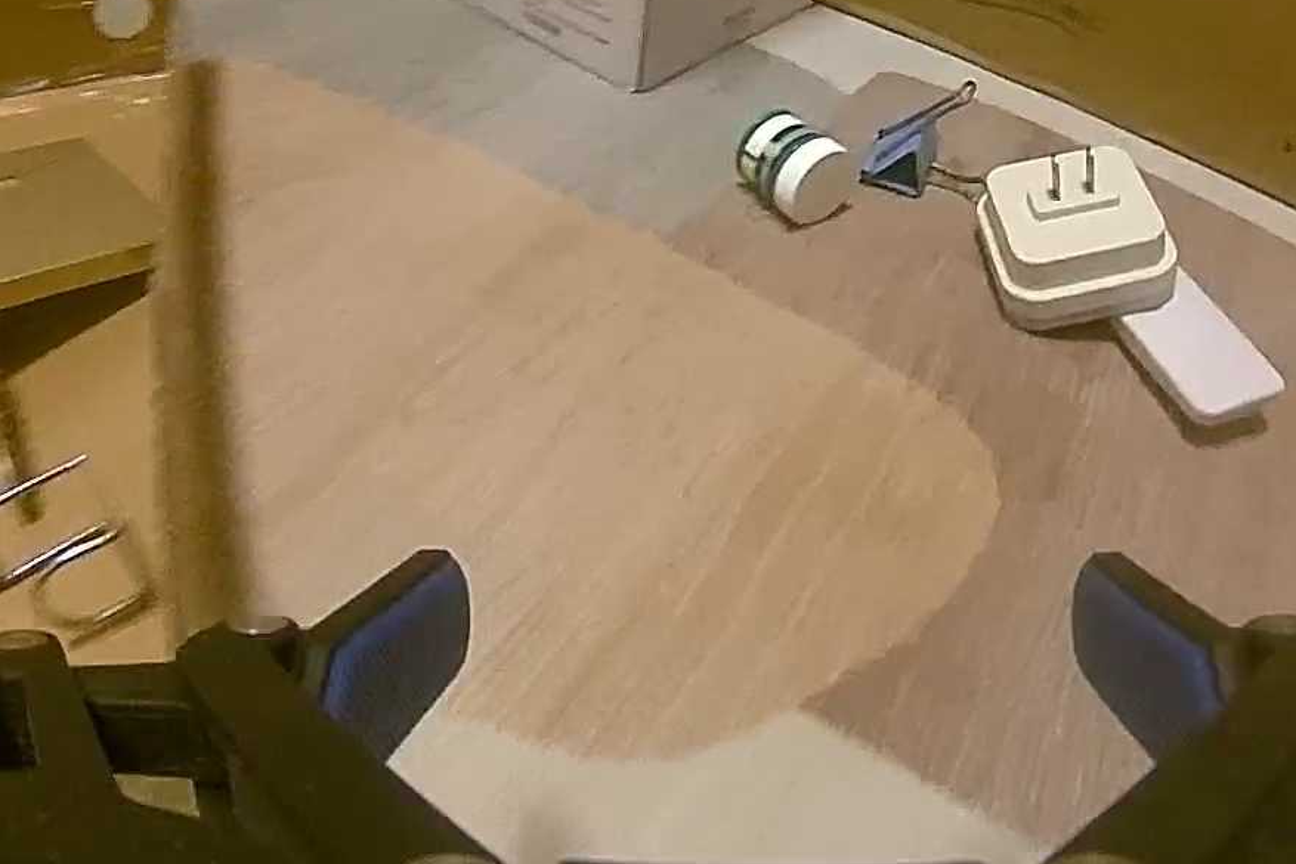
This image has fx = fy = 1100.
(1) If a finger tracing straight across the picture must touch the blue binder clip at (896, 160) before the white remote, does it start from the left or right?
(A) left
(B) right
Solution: (A)
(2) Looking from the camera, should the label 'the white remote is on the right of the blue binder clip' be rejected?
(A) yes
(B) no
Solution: (B)
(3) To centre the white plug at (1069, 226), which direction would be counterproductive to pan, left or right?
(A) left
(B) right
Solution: (A)
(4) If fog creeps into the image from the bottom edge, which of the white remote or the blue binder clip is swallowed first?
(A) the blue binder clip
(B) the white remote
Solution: (B)
